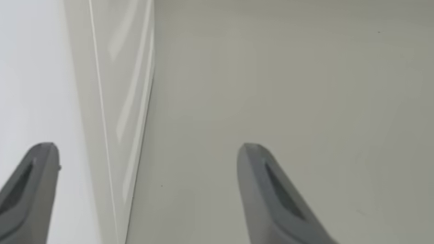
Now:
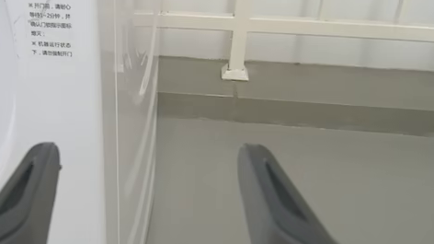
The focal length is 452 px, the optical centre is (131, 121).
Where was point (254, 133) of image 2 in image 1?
[269, 0]
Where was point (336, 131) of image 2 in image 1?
out of view
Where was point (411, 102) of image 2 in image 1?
out of view
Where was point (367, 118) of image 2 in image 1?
out of view
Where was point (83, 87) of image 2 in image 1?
out of view
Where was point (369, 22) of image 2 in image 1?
out of view
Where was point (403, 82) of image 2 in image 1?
out of view
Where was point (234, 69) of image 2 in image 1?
out of view
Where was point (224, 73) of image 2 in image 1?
out of view
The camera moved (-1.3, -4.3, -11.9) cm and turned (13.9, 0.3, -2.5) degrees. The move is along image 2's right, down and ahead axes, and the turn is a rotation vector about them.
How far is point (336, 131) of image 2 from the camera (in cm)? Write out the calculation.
Same point in image 1: out of view, so can't triangulate
Estimated depth ≈ 115.7 cm
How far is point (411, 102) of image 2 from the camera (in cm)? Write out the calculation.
Same point in image 1: out of view, so can't triangulate
Estimated depth ≈ 114.1 cm
